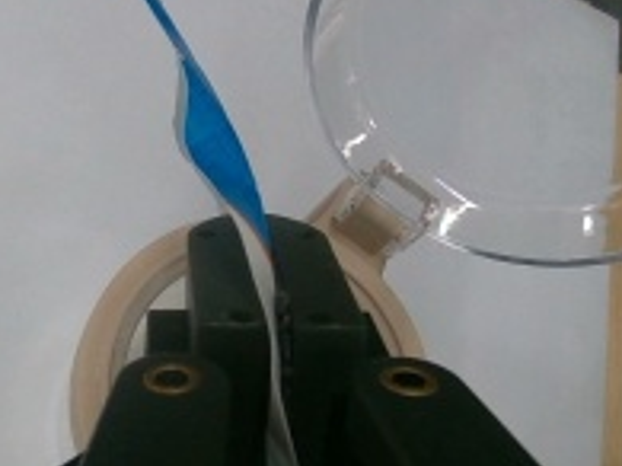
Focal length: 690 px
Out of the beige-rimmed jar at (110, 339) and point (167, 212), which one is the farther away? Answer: point (167, 212)
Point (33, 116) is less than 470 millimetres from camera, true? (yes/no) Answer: yes
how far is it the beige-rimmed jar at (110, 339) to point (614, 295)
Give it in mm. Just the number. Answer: 251
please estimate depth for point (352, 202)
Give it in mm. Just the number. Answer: 163
